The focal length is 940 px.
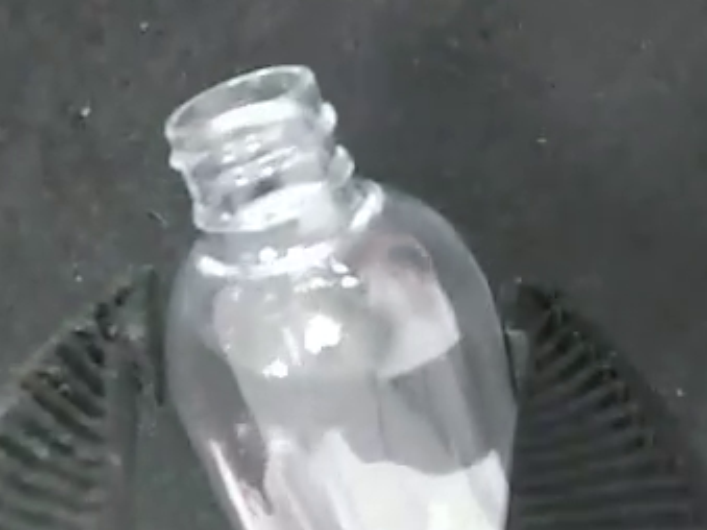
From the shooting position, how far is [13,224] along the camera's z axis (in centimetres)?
15.1

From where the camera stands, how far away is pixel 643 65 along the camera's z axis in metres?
0.14

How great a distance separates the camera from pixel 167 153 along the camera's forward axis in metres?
0.15

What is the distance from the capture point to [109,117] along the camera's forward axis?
14.5 centimetres

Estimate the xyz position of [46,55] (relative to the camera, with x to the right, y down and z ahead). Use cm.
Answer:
(-4.7, -3.2, 14.0)

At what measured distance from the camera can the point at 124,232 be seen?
0.502 ft

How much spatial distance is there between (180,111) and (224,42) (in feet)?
0.07

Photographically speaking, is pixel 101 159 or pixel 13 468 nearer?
pixel 13 468

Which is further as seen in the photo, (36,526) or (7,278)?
(7,278)

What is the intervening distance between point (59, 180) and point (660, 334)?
10.4cm

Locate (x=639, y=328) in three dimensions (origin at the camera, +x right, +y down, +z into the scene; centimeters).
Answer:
(4.8, 1.1, 16.4)

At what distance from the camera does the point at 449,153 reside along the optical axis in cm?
15.0

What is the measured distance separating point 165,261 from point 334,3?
2.00 inches

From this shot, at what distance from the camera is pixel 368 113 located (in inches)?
5.76

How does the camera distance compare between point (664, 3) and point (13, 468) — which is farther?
point (664, 3)

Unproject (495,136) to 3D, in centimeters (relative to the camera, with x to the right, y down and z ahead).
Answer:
(2.2, -2.0, 14.9)

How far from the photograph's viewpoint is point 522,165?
15.1 cm

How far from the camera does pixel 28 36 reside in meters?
0.14

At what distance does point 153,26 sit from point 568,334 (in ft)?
0.25

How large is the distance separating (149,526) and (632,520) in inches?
4.27
